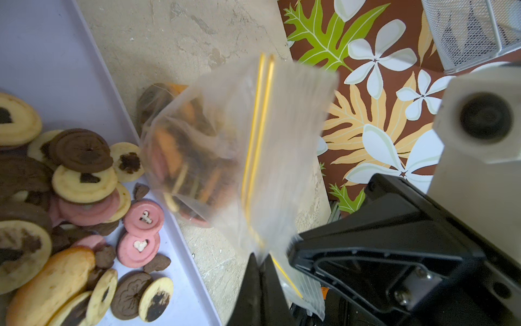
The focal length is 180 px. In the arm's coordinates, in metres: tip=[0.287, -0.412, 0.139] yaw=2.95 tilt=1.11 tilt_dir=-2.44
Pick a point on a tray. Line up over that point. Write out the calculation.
Tray: at (53, 69)
Spot straight below the gripper: (161, 247)
Error right in the image ≈ -0.092 m
Error up in the image ≈ 0.117 m
Image right, in the arm's axes = (cos(yaw), sin(yaw)) = (cos(2.95), sin(2.95)) = (-0.982, 0.190)
Image up, in the arm's axes = (-sin(yaw), cos(yaw)) = (-0.190, -0.982)
Move = error right × image right + error up × image up = -0.092 × (-0.982, 0.190) + 0.117 × (-0.190, -0.982) = (0.068, -0.132) m
Target = tip + move = (0.287, -0.412) + (0.068, -0.132) = (0.355, -0.544) m
Length of the move = √(0.068² + (-0.132)²) = 0.148 m
Lined up before the move (within 0.02 m)? 0.148 ≥ 0.02, so no
